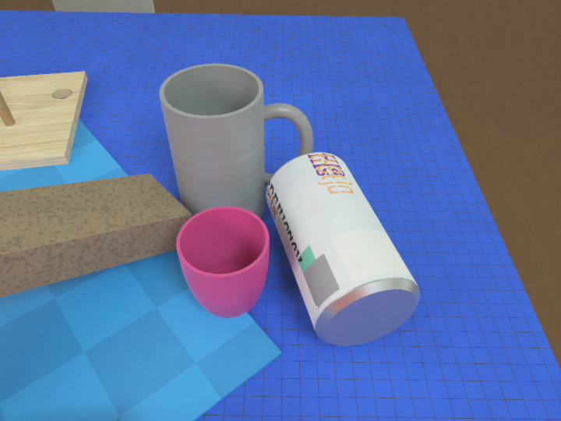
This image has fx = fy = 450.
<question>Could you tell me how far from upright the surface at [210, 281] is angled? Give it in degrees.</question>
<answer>Approximately 0°</answer>
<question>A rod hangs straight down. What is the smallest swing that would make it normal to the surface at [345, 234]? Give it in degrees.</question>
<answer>Approximately 7°</answer>
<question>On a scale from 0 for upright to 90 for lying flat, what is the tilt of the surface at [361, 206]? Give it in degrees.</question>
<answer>Approximately 61°</answer>
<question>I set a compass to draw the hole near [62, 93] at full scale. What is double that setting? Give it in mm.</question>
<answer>Approximately 20 mm</answer>
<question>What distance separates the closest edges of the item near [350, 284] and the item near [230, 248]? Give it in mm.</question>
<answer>Approximately 14 mm</answer>
